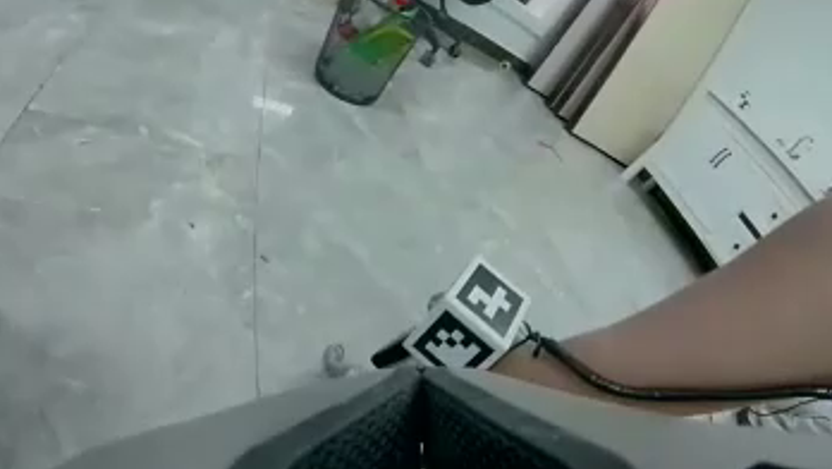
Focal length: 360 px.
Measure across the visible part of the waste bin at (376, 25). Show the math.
Actual span ≈ 19.7 cm
Edges: (331, 26), (403, 59)
Span in the image = √((403 - 331)² + (59 - 26)²) = 79 px
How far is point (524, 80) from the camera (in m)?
2.400
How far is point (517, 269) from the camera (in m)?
0.840
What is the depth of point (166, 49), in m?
0.663
